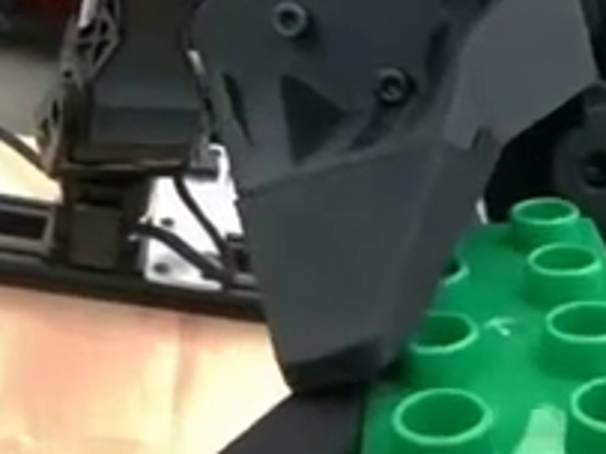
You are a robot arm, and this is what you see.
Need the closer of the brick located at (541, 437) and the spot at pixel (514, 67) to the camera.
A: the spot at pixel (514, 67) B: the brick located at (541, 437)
B
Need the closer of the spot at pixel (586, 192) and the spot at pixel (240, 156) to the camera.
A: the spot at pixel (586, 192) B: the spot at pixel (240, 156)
B
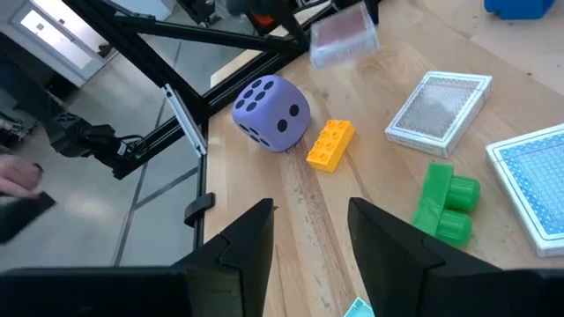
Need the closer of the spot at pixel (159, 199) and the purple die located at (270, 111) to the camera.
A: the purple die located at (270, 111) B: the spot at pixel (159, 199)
A
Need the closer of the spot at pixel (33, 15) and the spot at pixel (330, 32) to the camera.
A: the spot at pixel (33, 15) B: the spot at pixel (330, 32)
B
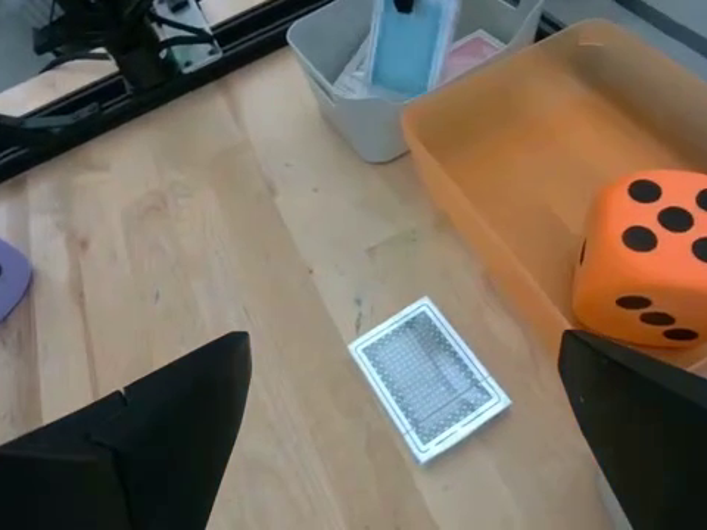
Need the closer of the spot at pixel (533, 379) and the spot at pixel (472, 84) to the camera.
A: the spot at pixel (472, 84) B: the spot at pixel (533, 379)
B
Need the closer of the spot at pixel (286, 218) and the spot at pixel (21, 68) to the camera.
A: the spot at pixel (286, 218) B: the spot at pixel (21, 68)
A
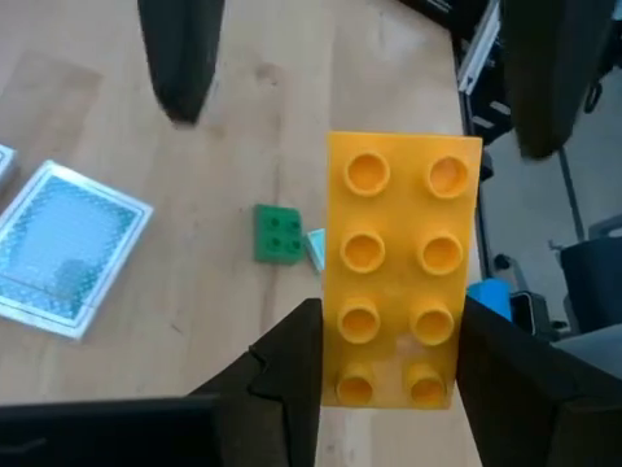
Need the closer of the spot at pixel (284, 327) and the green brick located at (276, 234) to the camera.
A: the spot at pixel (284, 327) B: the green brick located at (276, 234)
A
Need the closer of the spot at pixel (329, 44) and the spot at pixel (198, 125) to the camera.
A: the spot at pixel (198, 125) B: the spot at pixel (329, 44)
A
